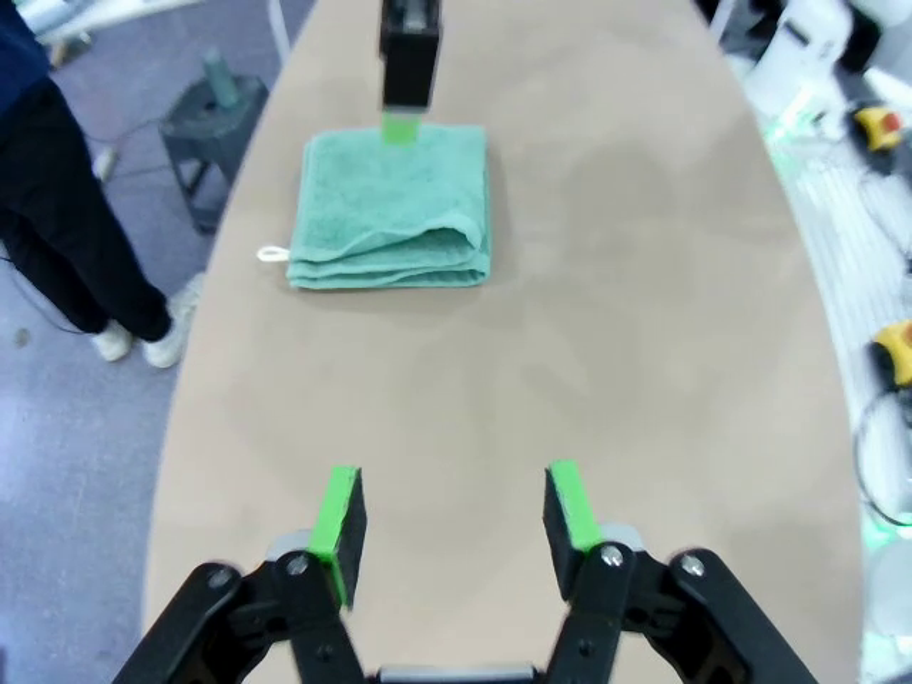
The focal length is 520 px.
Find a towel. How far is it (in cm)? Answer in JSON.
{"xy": [391, 214], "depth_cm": 44.2}
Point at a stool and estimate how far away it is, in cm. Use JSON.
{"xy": [204, 134], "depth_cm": 114.2}
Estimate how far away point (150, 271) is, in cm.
148.4
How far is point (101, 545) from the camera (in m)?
1.13
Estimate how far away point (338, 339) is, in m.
0.41
